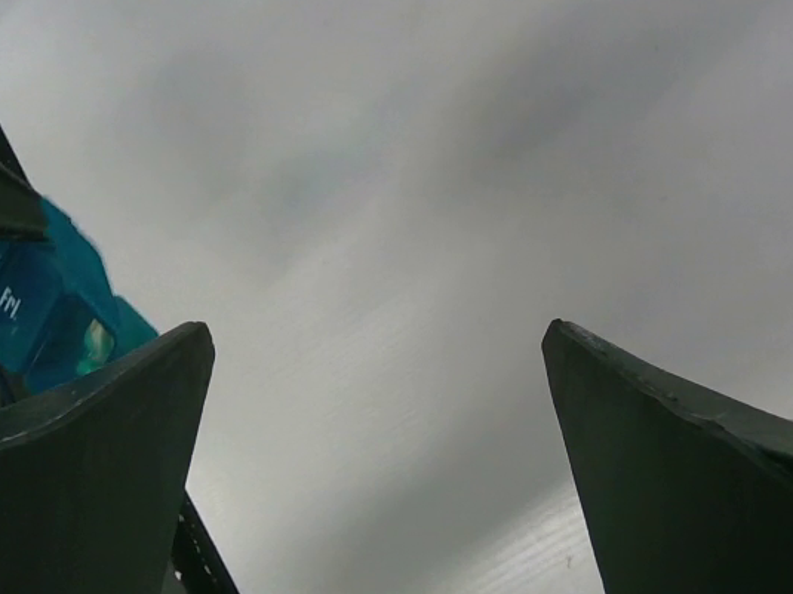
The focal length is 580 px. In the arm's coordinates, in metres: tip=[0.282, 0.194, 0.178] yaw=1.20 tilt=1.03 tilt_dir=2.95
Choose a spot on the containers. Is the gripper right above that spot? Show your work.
Containers: at (34, 302)
Going straight down, the gripper lands at: (468, 334)
Offset right in the picture: about -0.119 m
Offset up in the picture: about 0.011 m
Picture right, in the arm's axes = (cos(yaw), sin(yaw)) = (cos(1.20), sin(1.20)) = (0.362, 0.932)
Picture up, in the arm's axes = (-sin(yaw), cos(yaw)) = (-0.932, 0.362)
Move = offset right * picture right + offset up * picture up = -0.119 * (0.362, 0.932) + 0.011 * (-0.932, 0.362) = (-0.053, -0.107) m
Goal = tip + move = (0.282, 0.194) + (-0.053, -0.107) = (0.229, 0.087) m
Distance to move = sqrt((-0.053)^2 + (-0.107)^2) = 0.119 m
Lined up (within 0.02 m)? 0.119 >= 0.02, so no
